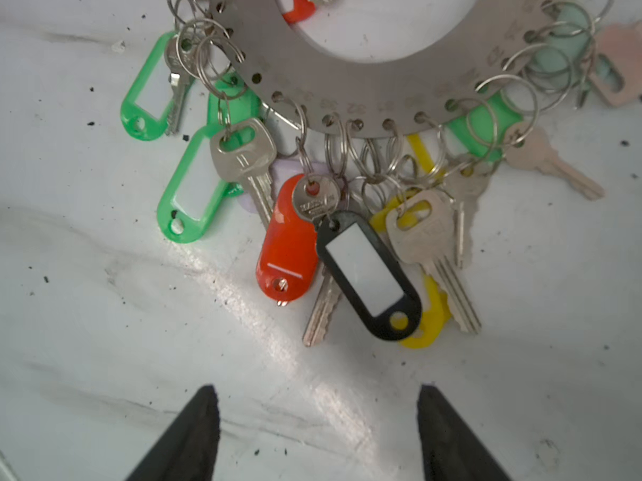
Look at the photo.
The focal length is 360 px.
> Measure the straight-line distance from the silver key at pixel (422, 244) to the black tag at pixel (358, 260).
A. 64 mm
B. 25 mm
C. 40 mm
B
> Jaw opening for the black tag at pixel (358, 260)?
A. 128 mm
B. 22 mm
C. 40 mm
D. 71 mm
B
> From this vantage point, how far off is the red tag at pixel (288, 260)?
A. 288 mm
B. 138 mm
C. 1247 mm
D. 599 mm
B
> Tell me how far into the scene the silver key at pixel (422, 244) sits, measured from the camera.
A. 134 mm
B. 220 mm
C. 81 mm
A
